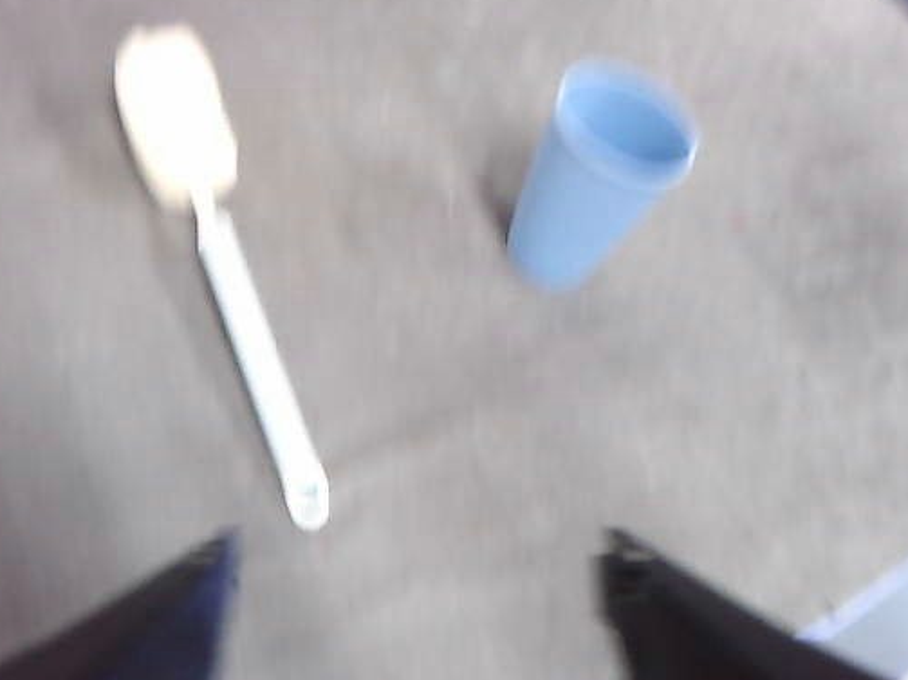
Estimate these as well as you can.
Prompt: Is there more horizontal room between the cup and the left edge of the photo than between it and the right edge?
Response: Yes.

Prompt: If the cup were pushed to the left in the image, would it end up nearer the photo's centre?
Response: Yes.

